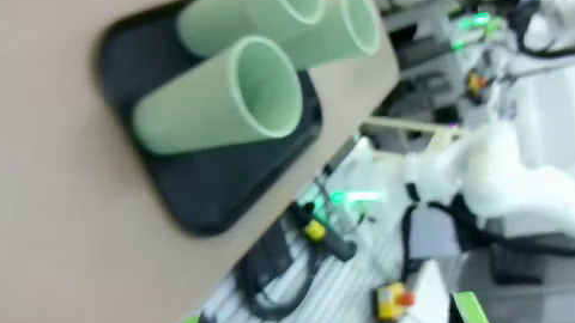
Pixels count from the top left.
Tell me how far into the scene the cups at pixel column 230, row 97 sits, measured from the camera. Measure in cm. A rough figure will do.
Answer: 33 centimeters
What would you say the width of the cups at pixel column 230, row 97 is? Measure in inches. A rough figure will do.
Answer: 3 inches
